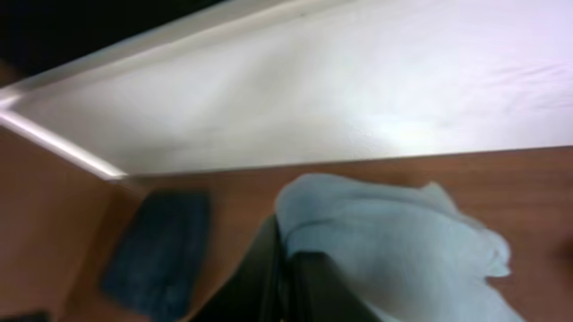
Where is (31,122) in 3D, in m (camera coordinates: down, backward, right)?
(-0.095, -0.736, -0.645)

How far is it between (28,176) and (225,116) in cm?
57.8

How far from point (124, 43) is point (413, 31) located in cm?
46.5

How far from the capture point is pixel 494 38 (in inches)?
13.71

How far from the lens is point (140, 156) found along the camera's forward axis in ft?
2.68

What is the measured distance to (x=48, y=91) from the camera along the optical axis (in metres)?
0.60

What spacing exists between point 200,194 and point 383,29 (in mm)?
560

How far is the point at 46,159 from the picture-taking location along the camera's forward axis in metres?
0.78

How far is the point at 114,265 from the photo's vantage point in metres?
0.71

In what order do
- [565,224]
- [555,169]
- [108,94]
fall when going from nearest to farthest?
[565,224] → [555,169] → [108,94]

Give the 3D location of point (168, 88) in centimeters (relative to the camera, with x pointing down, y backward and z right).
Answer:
(-13.2, -53.7, -21.3)

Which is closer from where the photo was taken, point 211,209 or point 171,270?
point 171,270

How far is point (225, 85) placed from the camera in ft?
1.65

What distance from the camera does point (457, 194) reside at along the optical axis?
20.85 inches

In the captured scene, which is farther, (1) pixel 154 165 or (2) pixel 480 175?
(1) pixel 154 165

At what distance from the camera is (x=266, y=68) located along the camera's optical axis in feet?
1.48

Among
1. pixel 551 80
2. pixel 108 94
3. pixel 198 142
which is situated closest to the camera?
pixel 551 80

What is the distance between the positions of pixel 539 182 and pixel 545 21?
0.943 feet

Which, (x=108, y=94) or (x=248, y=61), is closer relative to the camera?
(x=248, y=61)

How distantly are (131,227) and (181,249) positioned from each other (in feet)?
0.66

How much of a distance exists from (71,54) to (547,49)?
32.06 inches

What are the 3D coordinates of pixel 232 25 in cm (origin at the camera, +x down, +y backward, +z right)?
(-18.5, -39.8, -7.1)

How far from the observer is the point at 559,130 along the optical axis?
18.28 inches
